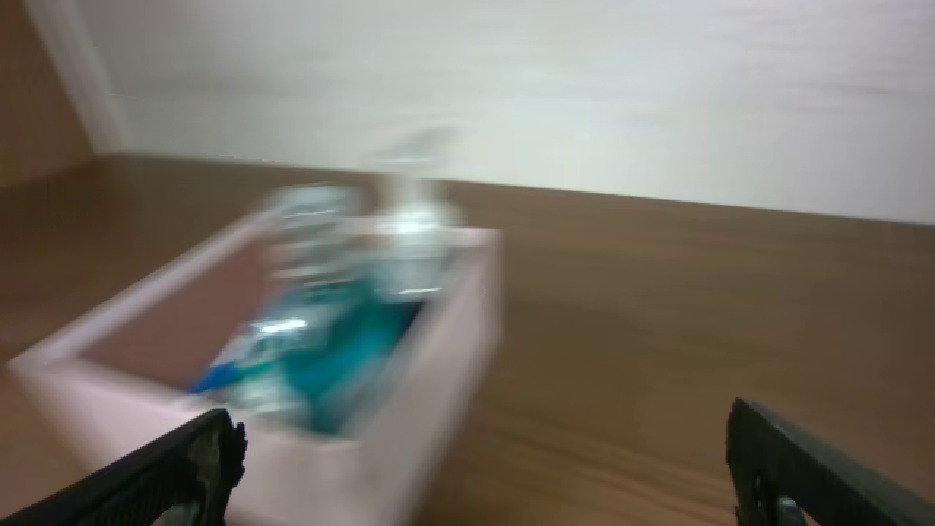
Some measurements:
Measured from the camera, the box at (140,363) is 30.0 centimeters away.
Measured against the claw, the box at (140,363) lies left.
